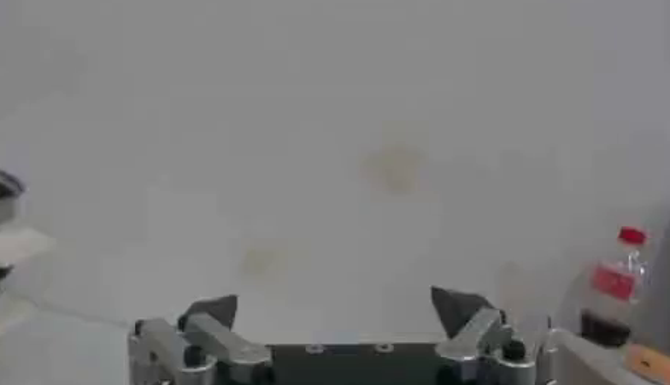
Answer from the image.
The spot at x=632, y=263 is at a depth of 0.67m.
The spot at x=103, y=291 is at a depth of 0.68m.
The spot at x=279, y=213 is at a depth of 0.68m.
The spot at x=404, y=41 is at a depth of 0.66m.
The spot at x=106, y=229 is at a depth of 0.68m.
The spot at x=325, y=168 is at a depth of 0.68m.
